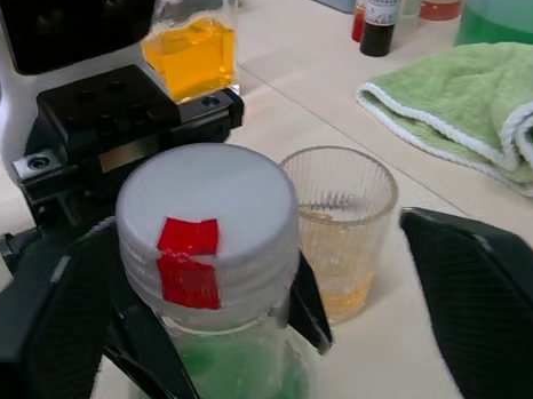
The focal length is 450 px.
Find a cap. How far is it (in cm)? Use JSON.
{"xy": [208, 212], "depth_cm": 8.9}
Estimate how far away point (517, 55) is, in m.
0.450
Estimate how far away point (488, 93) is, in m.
0.401
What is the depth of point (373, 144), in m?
0.426
